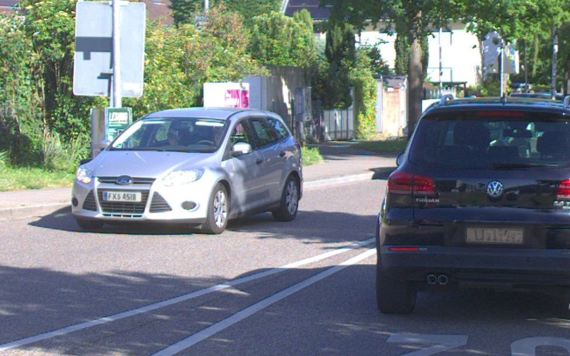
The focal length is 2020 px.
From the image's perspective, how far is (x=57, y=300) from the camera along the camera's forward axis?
50.6 feet

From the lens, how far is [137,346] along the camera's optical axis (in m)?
12.7

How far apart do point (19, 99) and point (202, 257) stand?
55.6 feet

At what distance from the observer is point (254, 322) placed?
46.9 feet

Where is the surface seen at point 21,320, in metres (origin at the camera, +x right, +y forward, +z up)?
(-1.83, 14.07, -0.99)

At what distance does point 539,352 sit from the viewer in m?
12.9

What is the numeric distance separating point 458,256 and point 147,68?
68.5 ft

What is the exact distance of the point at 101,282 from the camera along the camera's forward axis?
17099 mm

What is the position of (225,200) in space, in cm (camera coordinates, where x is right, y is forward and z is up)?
(-69, 2348, -26)

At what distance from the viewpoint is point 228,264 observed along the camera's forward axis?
19025 millimetres

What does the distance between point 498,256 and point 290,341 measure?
1862 millimetres

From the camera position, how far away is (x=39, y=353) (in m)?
12.3

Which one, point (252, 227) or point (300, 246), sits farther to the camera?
point (252, 227)

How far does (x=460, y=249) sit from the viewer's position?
14189 mm

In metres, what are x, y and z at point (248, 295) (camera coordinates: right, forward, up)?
(-0.29, 16.17, -0.93)

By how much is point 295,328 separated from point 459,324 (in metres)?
1.25

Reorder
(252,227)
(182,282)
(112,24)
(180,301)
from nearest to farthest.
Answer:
(180,301)
(182,282)
(252,227)
(112,24)

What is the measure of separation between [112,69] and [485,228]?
25773 mm

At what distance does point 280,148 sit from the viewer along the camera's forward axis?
2450 centimetres

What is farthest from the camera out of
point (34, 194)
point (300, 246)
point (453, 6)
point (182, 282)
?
point (453, 6)

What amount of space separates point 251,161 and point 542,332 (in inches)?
399

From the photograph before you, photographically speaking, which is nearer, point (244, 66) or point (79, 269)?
point (79, 269)

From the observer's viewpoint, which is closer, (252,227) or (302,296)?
(302,296)
